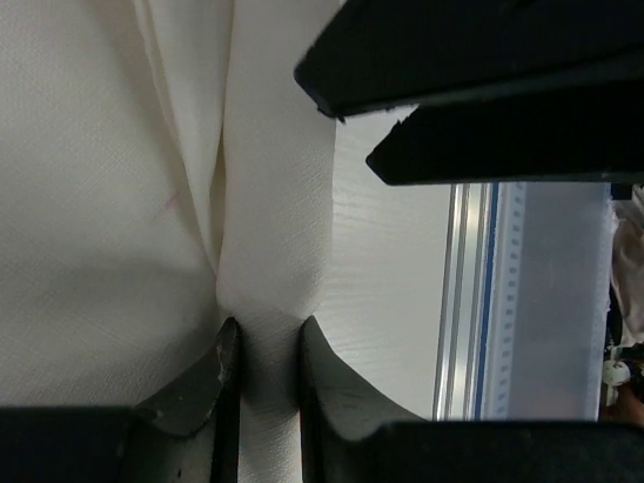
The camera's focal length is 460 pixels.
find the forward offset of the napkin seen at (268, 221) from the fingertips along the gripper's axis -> Roughly 1.6 cm.
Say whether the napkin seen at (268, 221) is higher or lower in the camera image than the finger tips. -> Higher.
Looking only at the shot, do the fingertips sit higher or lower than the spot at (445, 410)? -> Higher.
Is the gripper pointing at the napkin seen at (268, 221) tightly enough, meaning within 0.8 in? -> no
